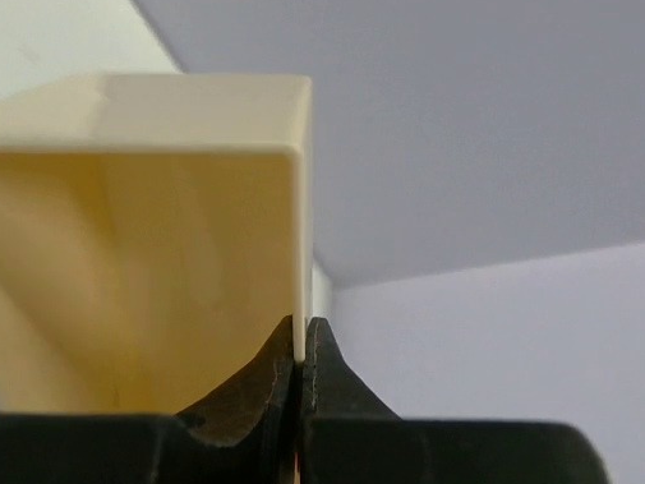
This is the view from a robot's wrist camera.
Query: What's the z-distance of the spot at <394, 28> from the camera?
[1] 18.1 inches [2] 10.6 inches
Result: 1
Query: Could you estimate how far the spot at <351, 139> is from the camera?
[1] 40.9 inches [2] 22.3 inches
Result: 2
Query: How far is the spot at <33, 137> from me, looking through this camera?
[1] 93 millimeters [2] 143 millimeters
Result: 1
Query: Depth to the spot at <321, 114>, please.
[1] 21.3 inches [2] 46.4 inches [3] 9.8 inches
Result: 1
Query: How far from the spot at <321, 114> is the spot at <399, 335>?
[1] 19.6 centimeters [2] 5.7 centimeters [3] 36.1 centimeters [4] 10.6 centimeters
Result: 3
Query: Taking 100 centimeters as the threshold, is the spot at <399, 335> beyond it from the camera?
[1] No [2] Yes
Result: 1
